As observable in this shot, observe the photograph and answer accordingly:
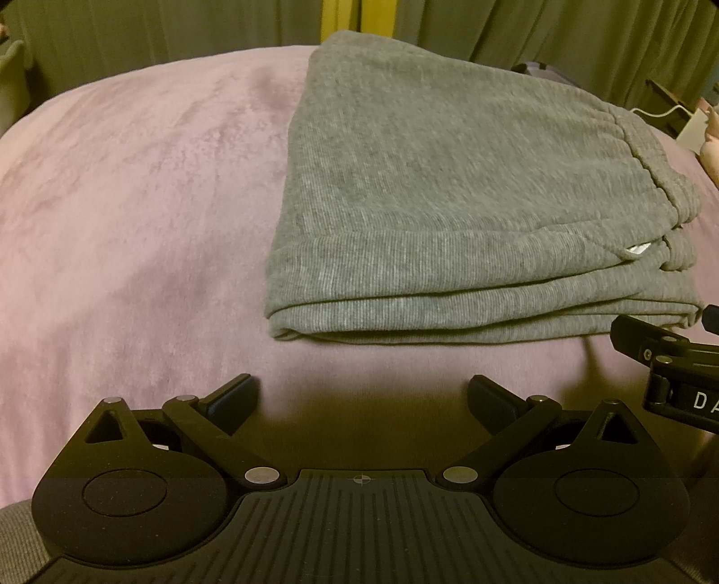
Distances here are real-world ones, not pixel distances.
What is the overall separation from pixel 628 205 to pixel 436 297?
0.500 ft

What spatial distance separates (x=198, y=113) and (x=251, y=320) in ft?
0.711

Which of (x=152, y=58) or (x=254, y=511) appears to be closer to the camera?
(x=254, y=511)

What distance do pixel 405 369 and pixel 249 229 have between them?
11.4 cm

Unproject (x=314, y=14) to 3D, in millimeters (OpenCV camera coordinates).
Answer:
(-130, -828, 717)

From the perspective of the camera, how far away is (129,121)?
0.804 ft

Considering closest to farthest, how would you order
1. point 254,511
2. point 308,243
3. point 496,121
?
point 254,511 → point 308,243 → point 496,121

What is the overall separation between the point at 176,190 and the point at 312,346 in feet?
0.472

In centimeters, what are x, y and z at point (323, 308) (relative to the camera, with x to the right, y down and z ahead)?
(-1.4, 0.5, 13.1)

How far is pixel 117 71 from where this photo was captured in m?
0.765

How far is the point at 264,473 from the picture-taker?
61 mm

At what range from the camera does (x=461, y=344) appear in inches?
6.39

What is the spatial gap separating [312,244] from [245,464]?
92mm

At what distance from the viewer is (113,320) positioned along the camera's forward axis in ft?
0.479

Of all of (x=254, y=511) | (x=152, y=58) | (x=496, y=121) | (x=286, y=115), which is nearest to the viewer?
(x=254, y=511)

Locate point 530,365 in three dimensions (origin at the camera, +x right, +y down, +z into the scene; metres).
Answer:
(0.091, 0.037, 0.158)

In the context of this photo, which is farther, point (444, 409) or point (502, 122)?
point (502, 122)

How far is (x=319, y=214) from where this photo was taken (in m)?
0.140

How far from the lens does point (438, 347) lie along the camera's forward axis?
16.1cm

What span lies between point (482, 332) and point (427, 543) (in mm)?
123

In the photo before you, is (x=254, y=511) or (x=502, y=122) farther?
(x=502, y=122)

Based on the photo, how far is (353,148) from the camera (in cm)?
16.1

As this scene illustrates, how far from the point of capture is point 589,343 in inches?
6.46
